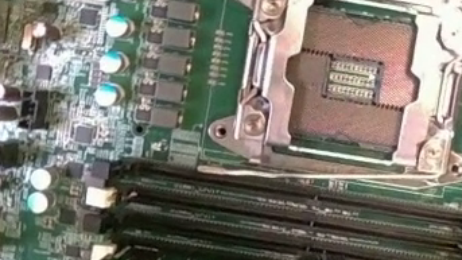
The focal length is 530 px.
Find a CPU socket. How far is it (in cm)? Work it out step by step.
Pixel: (353, 69)
Opposite edges: (244, 70), (458, 84)
Apparent size = sqrt((458 - 244)^2 + (84 - 70)^2) = 214 px
Physical size: about 8.1 cm
Distance = focal length * physical size / apparent size = 530 * 8.1 / 214 = 20.1 cm
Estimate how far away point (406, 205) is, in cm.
20.5
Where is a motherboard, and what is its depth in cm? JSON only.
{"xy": [415, 80], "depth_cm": 20.3}
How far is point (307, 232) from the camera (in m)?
0.206
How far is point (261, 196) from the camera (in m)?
0.205
